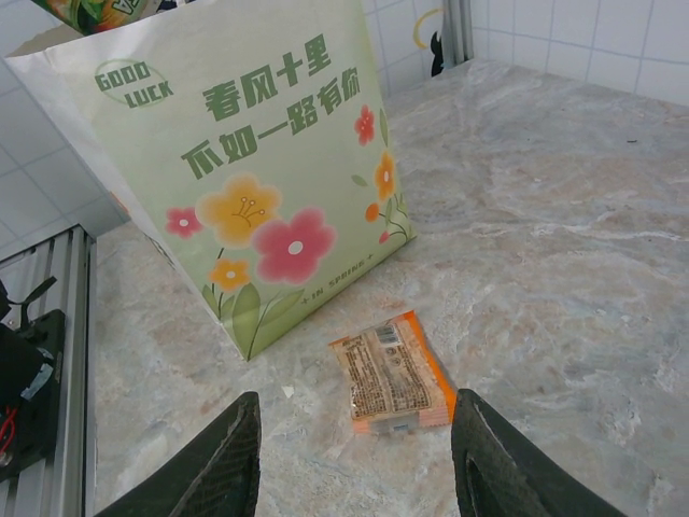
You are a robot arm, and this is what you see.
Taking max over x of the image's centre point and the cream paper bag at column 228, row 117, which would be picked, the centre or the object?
the centre
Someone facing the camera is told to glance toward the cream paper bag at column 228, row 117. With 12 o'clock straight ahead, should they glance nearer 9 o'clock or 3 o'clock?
3 o'clock
